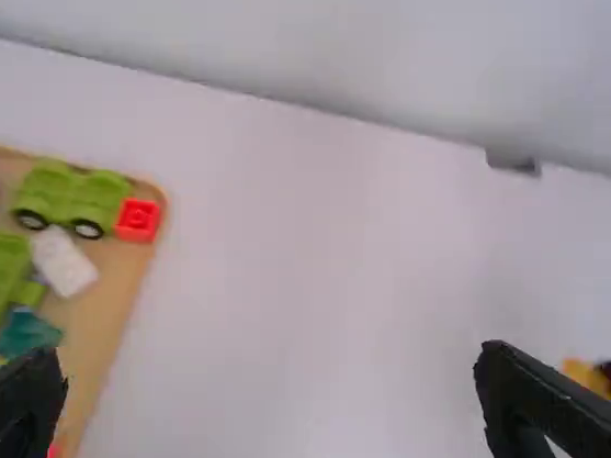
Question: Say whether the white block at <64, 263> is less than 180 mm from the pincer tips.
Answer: No

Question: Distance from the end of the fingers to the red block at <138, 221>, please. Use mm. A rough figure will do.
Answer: 302 mm

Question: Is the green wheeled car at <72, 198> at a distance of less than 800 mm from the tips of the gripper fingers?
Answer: Yes

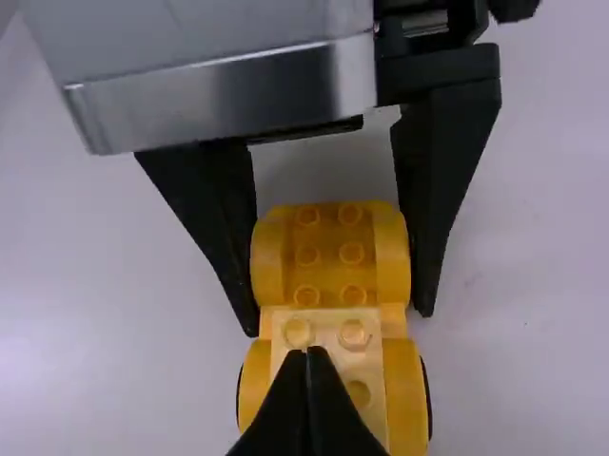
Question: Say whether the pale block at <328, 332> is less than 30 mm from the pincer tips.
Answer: Yes

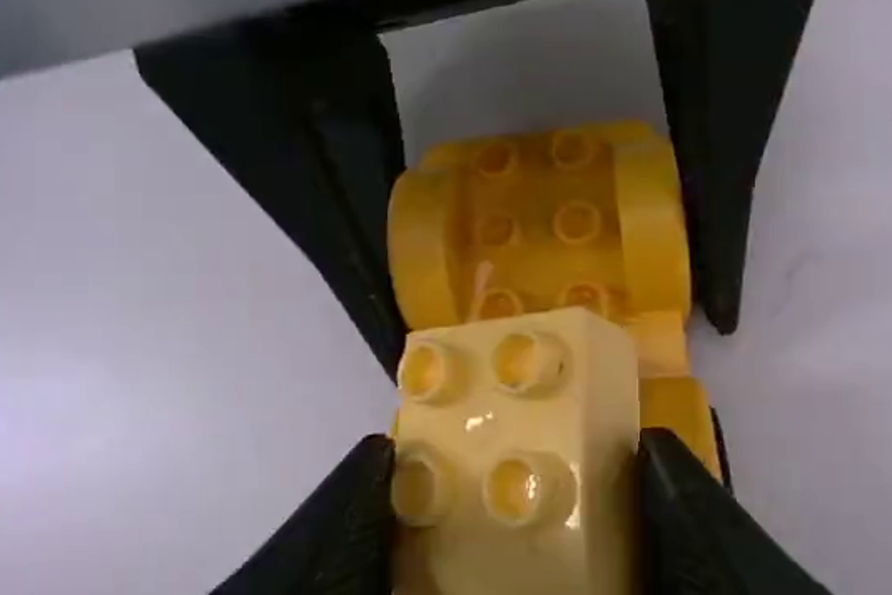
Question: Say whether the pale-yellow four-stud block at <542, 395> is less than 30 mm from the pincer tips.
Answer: Yes

